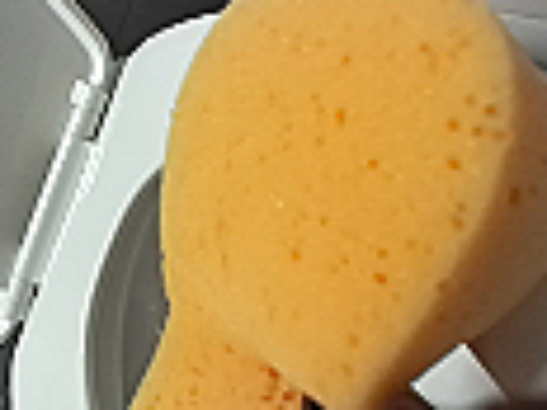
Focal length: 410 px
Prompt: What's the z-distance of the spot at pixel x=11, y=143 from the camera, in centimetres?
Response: It's roughly 31.8 cm from the lens.

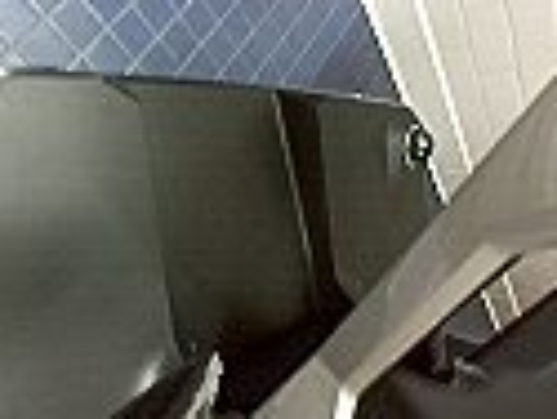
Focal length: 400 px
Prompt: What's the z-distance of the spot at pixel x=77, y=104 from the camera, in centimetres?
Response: It's roughly 24.2 cm from the lens.

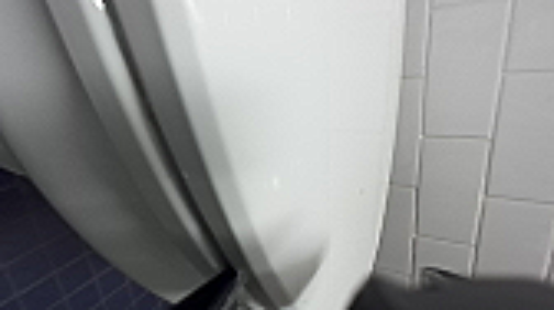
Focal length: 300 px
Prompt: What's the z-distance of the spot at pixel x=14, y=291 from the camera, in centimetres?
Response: It's roughly 43.2 cm from the lens.

